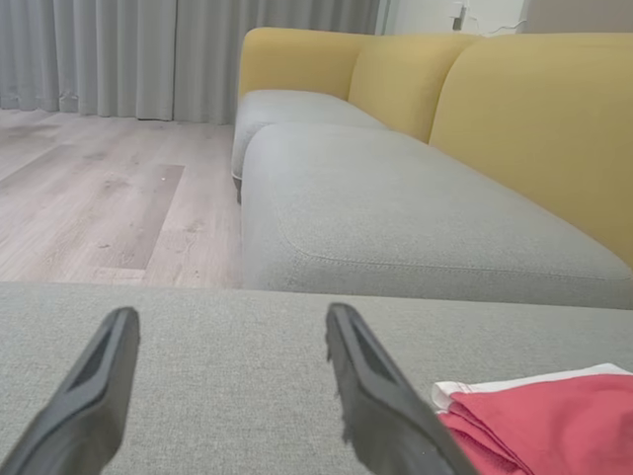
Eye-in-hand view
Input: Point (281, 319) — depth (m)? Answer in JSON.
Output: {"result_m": 0.4}
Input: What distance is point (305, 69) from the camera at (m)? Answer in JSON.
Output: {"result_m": 2.9}
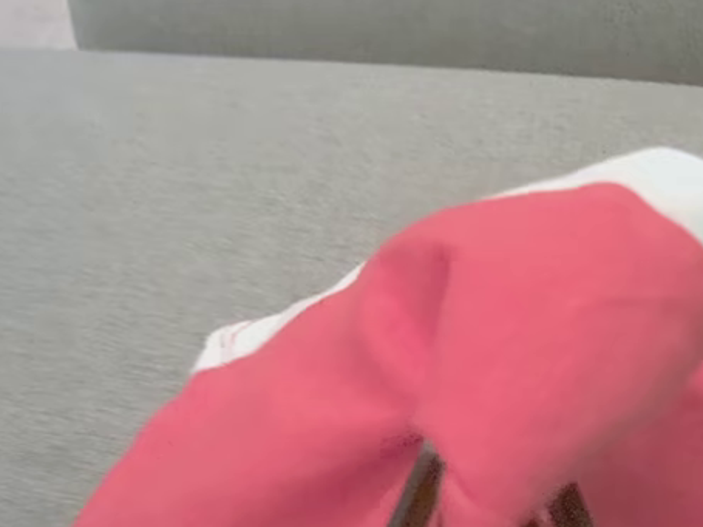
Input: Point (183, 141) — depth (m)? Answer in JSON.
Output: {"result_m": 0.3}
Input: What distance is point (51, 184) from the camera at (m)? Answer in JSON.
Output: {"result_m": 0.3}
